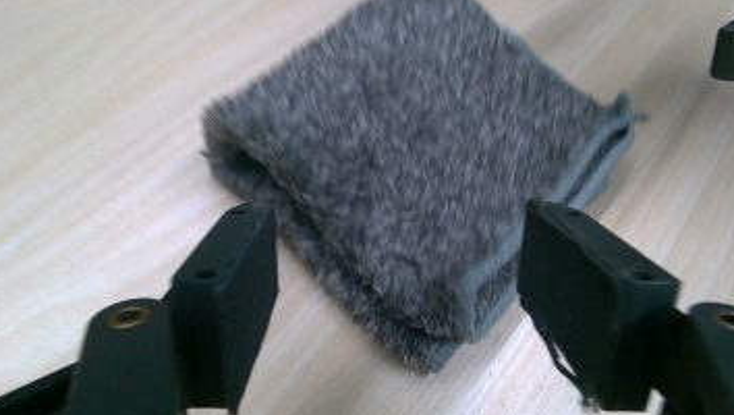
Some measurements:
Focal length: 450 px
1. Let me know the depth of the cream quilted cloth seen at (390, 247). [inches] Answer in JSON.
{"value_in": null}
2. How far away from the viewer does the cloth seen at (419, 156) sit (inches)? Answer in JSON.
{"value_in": 6.8}
